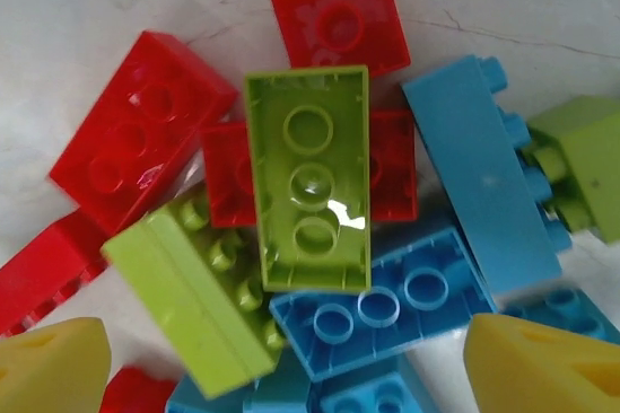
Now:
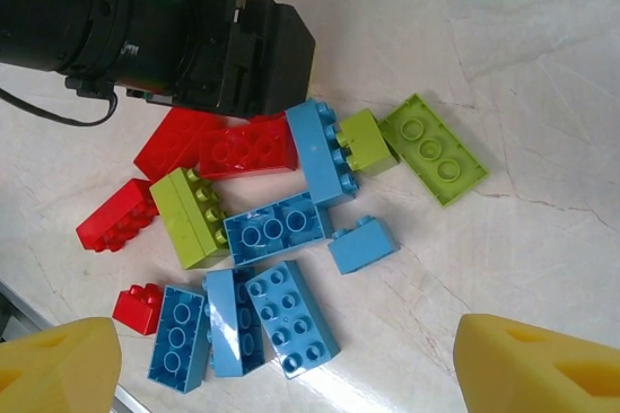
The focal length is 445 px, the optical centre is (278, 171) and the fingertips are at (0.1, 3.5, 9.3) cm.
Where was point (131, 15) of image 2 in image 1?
out of view
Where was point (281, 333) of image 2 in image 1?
out of view
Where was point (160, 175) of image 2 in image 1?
[121, 215]
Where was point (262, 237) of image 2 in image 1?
[357, 324]
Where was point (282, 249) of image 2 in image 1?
[400, 344]
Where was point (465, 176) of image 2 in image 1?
out of view
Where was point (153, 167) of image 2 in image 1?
[96, 191]
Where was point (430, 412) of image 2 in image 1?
out of view
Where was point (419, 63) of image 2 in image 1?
out of view
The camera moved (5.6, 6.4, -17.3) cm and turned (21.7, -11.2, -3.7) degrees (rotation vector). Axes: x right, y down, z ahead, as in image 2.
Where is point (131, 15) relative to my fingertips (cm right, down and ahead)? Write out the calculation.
In image 1: out of view, so can't triangulate
Depth ≈ 18.7 cm
Right of the camera = (x - centre x) * depth / focal length = (131 - 278) * 18.7 / 445 = -6.2 cm
Down from the camera = (y - centre y) * depth / focal length = (15 - 171) * 18.7 / 445 = -6.6 cm
From the fingertips = (right, down, depth) - fingertips = (-6.2, -6.6, 18.7) - (0.1, 3.5, 9.3) = (-6.3, -10.1, 9.4) cm
Would closing now pinch that exact spot? no
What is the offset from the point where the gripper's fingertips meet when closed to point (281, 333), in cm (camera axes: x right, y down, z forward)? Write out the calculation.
In image 1: out of view, so can't triangulate
Depth ≈ 26.3 cm
Right of the camera = (x - centre x) * depth / focal length = (281 - 278) * 26.3 / 445 = 0.2 cm
Down from the camera = (y - centre y) * depth / focal length = (333 - 171) * 26.3 / 445 = 9.6 cm
From the fingertips = (right, down, depth) - fingertips = (0.2, 9.6, 26.3) - (0.1, 3.5, 9.3) = (0.1, 6.1, 17.0) cm
Would closing now pinch that exact spot? no
